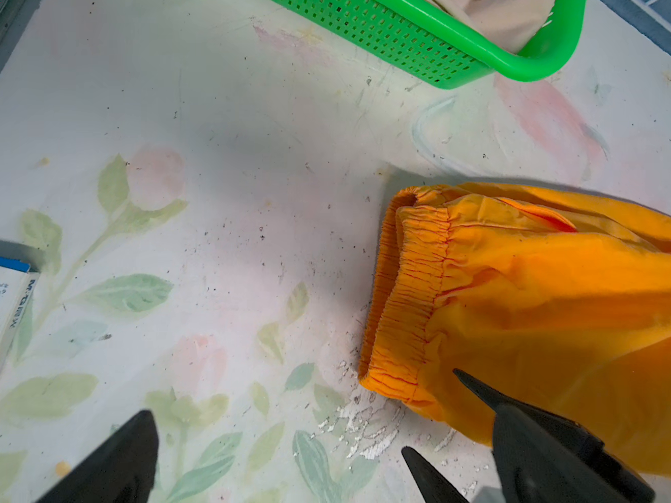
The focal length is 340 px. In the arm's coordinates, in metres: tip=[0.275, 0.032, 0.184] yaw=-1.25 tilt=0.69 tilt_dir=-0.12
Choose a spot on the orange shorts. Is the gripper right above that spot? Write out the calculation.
Orange shorts: at (565, 294)
Where the gripper would land: (243, 330)
Gap right in the picture ≈ 0.296 m
Gap up in the picture ≈ 0.021 m
Picture right, in the arm's axes = (cos(yaw), sin(yaw)) = (cos(-1.25), sin(-1.25)) = (0.315, -0.949)
Picture up, in the arm's axes = (-sin(yaw), cos(yaw)) = (0.949, 0.315)
Move = gap right × picture right + gap up × picture up = 0.296 × (0.315, -0.949) + 0.021 × (0.949, 0.315) = (0.113, -0.274) m
New position = tip + move = (0.275, 0.032) + (0.113, -0.274) = (0.388, -0.242) m
Length of the move = √(0.113² + (-0.274)²) = 0.296 m
Lined up (within 0.02 m)? 0.296 ≥ 0.02, so no
